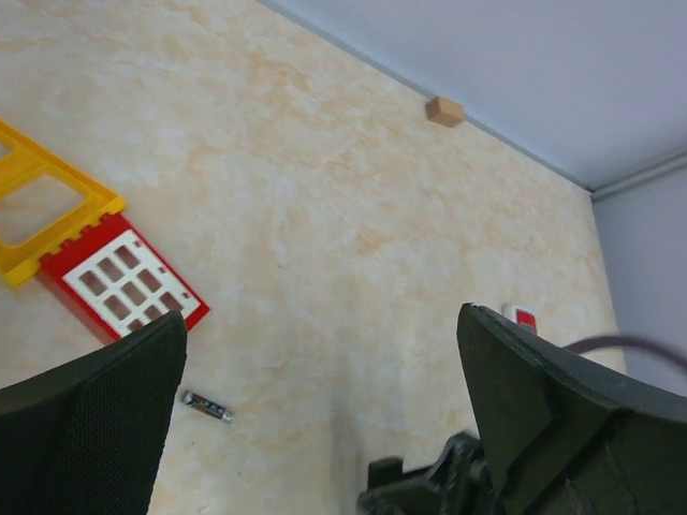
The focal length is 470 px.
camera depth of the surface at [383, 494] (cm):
33.9
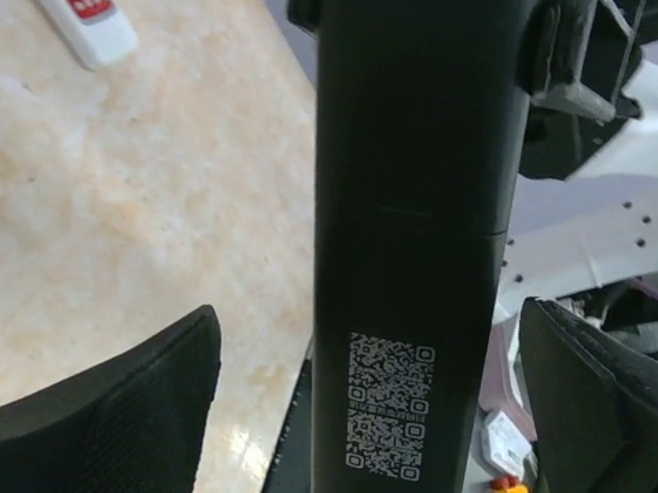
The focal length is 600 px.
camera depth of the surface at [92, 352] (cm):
35.3
